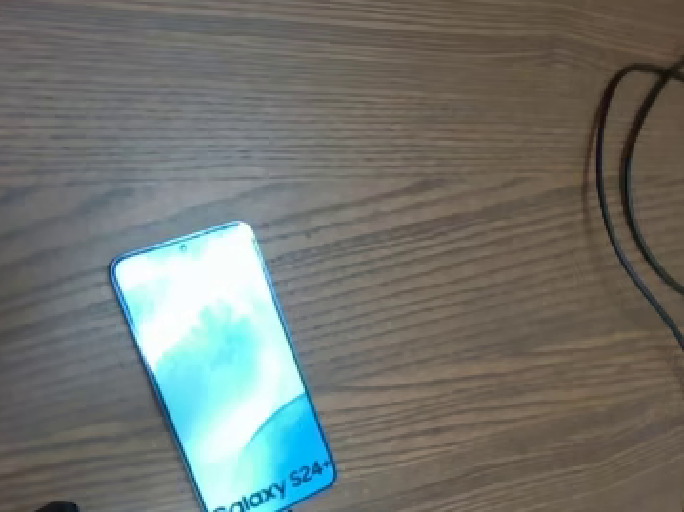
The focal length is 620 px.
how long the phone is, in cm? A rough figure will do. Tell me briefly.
16 centimeters or so.
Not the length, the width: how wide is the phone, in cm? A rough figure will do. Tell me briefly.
Approximately 7 centimeters.
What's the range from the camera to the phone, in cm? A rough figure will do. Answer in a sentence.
It's about 32 centimeters away.
